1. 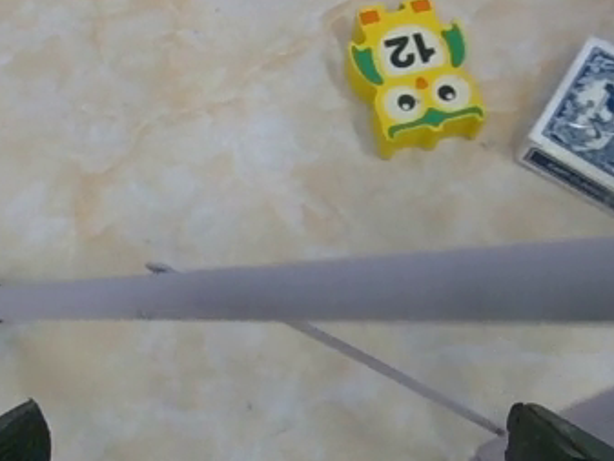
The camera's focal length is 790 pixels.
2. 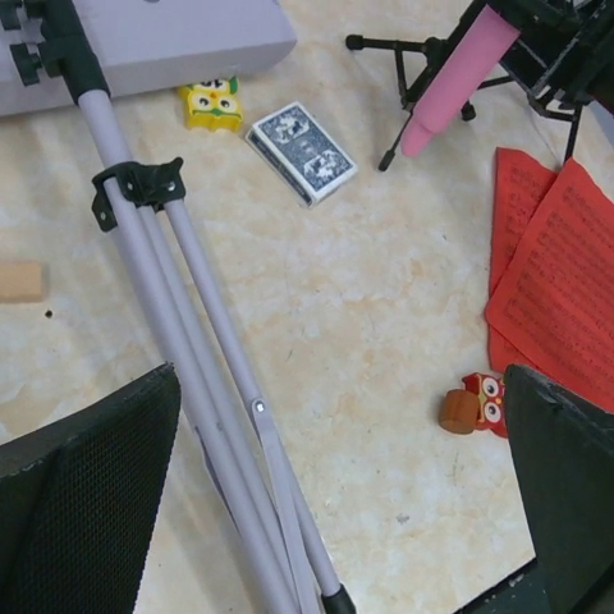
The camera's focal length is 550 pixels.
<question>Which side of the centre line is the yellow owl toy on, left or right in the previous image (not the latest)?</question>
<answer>right</answer>
